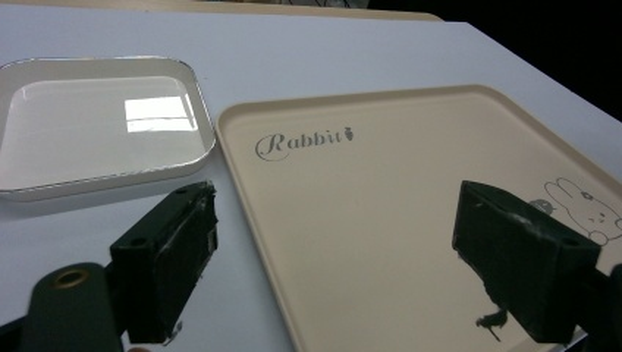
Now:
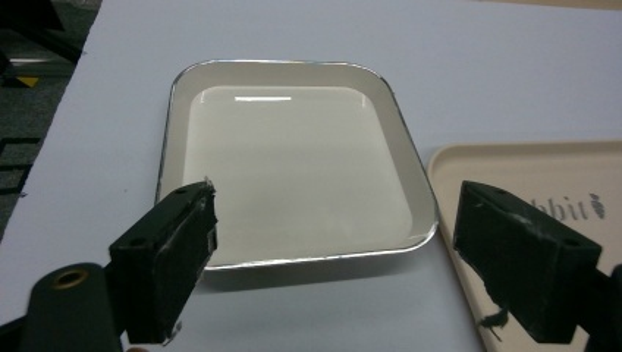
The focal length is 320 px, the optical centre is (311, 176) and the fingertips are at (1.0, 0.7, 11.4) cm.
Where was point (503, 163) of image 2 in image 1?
[284, 114]
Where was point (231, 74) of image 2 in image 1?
[53, 70]
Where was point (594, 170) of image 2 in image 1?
[351, 113]
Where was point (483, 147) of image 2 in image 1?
[265, 104]
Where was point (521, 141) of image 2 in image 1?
[294, 98]
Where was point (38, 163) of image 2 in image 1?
out of view
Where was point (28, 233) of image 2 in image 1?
out of view
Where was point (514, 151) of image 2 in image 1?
[290, 105]
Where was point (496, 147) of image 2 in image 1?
[276, 103]
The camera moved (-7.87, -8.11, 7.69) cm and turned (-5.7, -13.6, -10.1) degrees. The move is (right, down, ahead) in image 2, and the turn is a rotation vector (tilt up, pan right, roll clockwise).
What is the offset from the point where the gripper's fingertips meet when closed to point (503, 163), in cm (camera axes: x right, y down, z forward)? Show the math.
Same point in image 1: (284, 114)
Lens distortion: small
Corrected for the turn = (284, 114) rotated by (5.7, 13.6, 10.1) degrees = (375, 82)
Shift in x = 375 - 503 = -128 px
Pixels from centre = 375 - 311 = 64 px
Depth = (focal length * move right - pixels from centre * move ahead) / shift = (320 * (-7.87) - 64 * 7.69) / (-128) = (-2518.4 - 492.16) / (-128) = -3010.56 / (-128) = 23.5 cm
Right of the camera ~ 14.3 cm
Down from the camera ~ -0.9 cm
From the fingertips = (right, down, depth) - fingertips = (14.3, -0.9, 23.5) - (1.0, 0.7, 11.4) = (13.3, -1.6, 12.1) cm
Between the fingers? no
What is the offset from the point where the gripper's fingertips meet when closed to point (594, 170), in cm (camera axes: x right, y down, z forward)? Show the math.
Same point in image 1: (351, 113)
Lens distortion: small
Corrected for the turn = (351, 113) rotated by (5.7, 13.6, 10.1) degrees = (449, 90)
Shift in x = 449 - 594 = -145 px
Pixels from centre = 449 - 311 = 138 px
Depth = (focal length * move right - pixels from centre * move ahead) / shift = (320 * (-7.87) - 138 * 7.69) / (-145) = (-2518.4 - 1061.22) / (-145) = -3579.62 / (-145) = 24.7 cm
Right of the camera ~ 22.2 cm
Down from the camera ~ -0.4 cm
From the fingertips = (right, down, depth) - fingertips = (22.2, -0.4, 24.7) - (1.0, 0.7, 11.4) = (21.2, -1.1, 13.3) cm
Between the fingers? no
